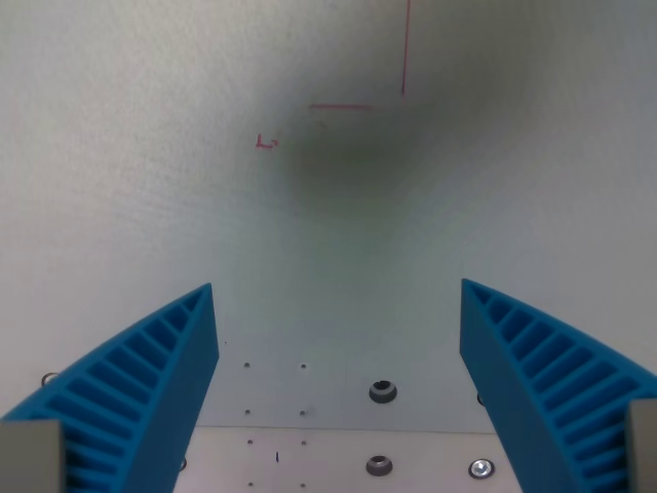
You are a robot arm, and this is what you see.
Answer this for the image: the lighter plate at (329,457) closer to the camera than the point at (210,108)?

no

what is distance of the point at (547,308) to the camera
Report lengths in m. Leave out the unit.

0.389

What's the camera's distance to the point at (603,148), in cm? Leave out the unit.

34.5

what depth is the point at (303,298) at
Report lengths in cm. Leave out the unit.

38.3

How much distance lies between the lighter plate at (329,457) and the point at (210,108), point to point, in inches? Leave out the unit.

9.9

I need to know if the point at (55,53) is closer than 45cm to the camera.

yes

